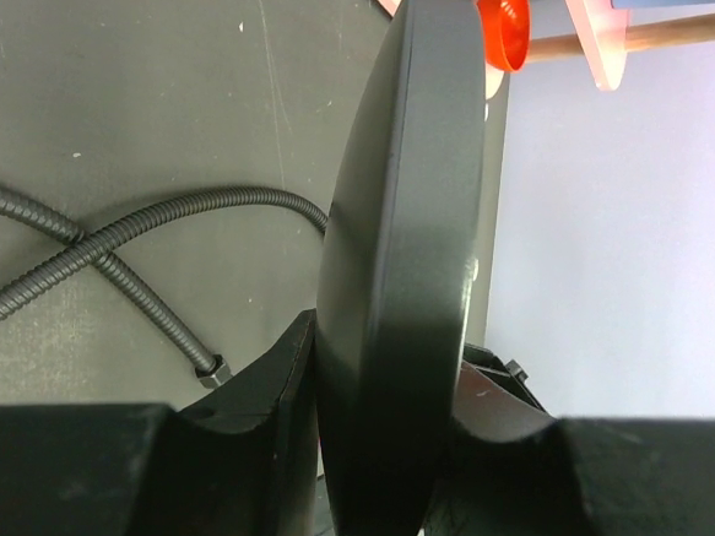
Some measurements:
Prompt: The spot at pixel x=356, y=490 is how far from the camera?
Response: 8.0 cm

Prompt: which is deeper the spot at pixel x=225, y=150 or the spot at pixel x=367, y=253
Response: The spot at pixel x=225, y=150

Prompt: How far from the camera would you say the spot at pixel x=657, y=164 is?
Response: 73.5 cm

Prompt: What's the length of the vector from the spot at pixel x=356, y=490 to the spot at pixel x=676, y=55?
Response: 88.2 cm

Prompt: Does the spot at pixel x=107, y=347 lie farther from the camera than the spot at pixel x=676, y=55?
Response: No

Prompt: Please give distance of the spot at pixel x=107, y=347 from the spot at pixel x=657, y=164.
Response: 79.2 cm

